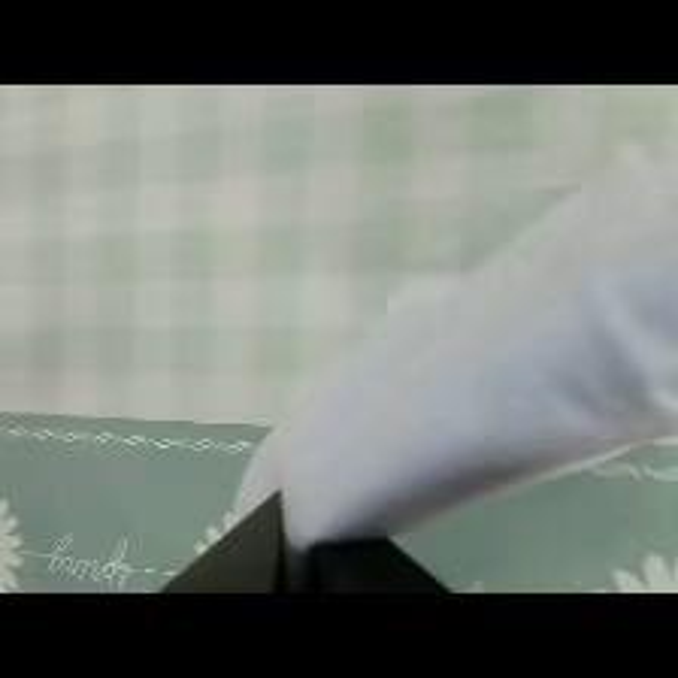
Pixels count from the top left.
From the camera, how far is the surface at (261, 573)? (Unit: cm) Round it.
14
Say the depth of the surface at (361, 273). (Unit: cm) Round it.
51
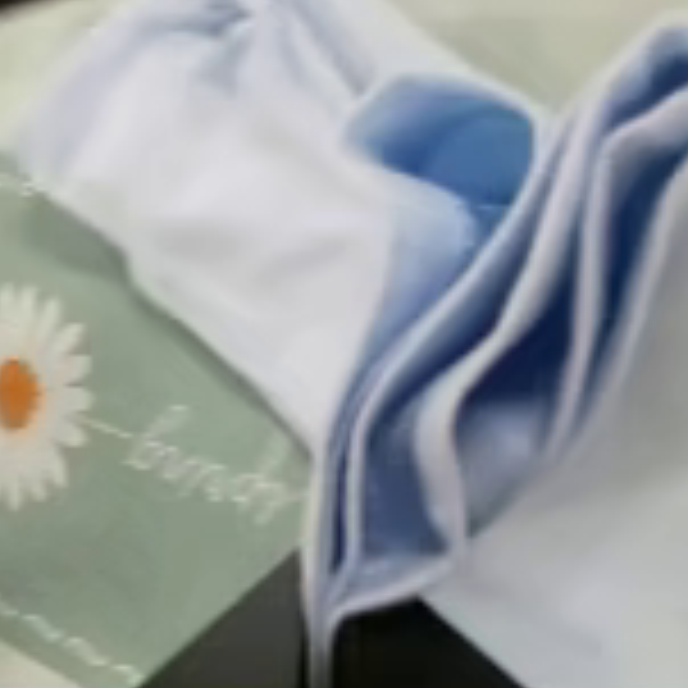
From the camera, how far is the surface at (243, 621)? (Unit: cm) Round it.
15
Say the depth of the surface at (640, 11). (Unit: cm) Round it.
38
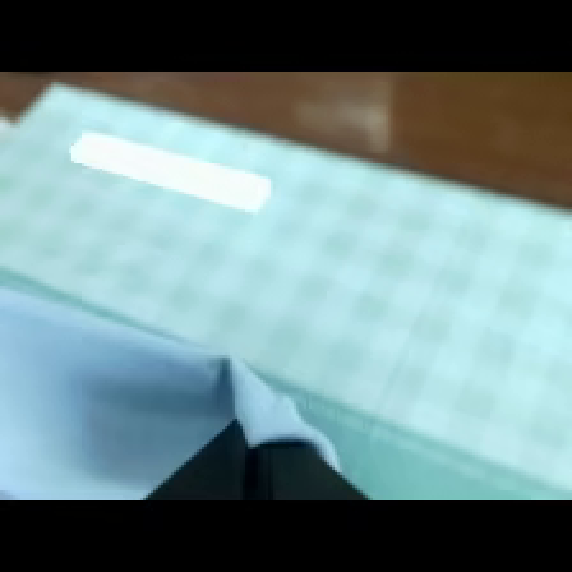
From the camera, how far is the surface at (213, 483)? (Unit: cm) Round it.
14
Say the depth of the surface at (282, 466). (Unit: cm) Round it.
15
